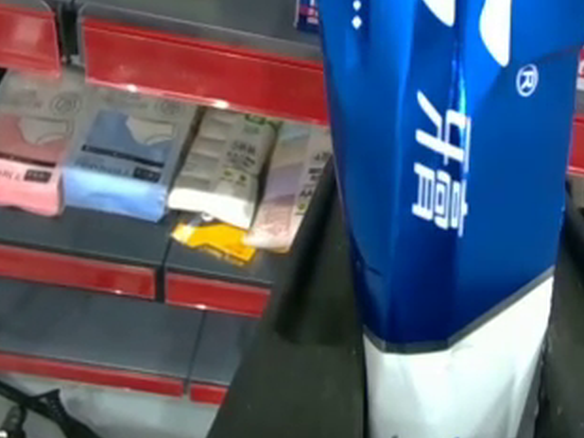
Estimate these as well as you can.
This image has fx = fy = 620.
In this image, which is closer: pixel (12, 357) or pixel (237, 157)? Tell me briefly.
Of pixel (12, 357) and pixel (237, 157), the lower depth value goes to pixel (237, 157).
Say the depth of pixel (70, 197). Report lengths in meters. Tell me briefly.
The z-distance from the camera to pixel (70, 197) is 0.752 m.
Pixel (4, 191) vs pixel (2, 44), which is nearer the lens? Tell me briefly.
In the depth comparison of pixel (4, 191) and pixel (2, 44), the closer one is pixel (2, 44).
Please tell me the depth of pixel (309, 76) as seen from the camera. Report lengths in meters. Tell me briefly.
The distance between the lens and pixel (309, 76) is 0.364 m.
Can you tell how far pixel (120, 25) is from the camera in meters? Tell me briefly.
The distance from the camera to pixel (120, 25) is 0.372 m.
